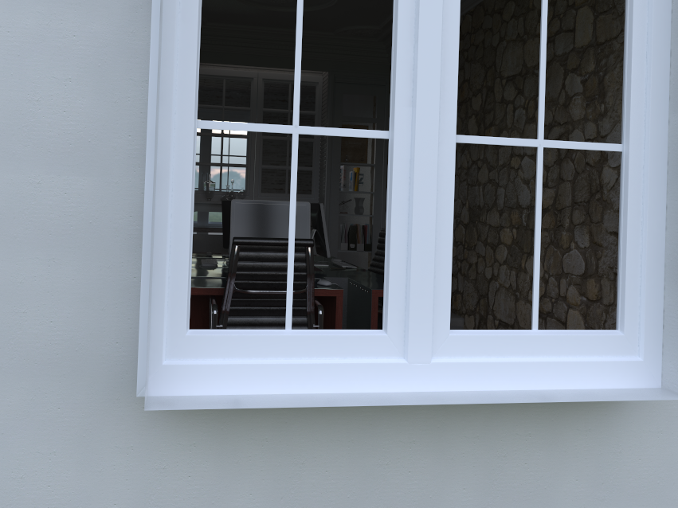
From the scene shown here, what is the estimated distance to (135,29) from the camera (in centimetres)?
192

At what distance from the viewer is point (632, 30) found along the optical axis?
2.09m

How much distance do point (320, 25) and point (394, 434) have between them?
550 centimetres

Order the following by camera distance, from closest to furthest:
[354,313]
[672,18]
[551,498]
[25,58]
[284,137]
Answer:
[25,58], [672,18], [551,498], [354,313], [284,137]

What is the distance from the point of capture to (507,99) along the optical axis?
4770 millimetres

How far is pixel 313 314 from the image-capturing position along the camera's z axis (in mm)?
3791

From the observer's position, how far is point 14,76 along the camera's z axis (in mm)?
1865

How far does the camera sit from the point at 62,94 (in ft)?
6.21

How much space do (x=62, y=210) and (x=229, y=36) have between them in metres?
5.72

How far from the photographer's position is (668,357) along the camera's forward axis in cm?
214

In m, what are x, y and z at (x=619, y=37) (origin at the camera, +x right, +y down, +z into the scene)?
(1.42, -1.09, 3.50)

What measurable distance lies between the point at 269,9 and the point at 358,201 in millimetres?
2398

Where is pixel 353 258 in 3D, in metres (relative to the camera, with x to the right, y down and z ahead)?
(0.19, 0.05, 9.38)

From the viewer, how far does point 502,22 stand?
485 cm

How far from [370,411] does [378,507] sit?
0.94ft

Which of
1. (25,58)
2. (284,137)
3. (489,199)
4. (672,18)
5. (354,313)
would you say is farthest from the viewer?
(284,137)

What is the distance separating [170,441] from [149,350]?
32 centimetres

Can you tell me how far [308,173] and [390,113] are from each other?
6003 mm

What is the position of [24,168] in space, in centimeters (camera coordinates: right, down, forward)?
(-85, -23, 189)

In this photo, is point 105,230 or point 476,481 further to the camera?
point 476,481

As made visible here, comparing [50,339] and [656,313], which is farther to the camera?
[656,313]

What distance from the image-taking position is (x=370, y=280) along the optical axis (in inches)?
177

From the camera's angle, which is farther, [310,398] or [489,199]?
[489,199]
